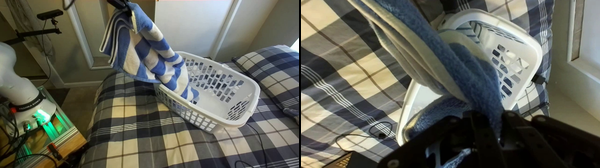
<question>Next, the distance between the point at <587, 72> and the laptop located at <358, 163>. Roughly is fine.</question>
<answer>roughly 175 centimetres</answer>
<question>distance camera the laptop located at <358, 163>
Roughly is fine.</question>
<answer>roughly 102 centimetres</answer>
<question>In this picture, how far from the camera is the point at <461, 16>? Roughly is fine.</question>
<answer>roughly 49 centimetres</answer>
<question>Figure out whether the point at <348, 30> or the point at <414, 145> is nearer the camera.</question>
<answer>the point at <414, 145></answer>
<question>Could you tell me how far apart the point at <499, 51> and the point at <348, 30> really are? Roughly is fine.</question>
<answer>roughly 60 centimetres</answer>
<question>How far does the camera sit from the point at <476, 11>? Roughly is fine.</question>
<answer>roughly 49 centimetres</answer>
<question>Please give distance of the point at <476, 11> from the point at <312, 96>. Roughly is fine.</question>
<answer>roughly 70 centimetres</answer>
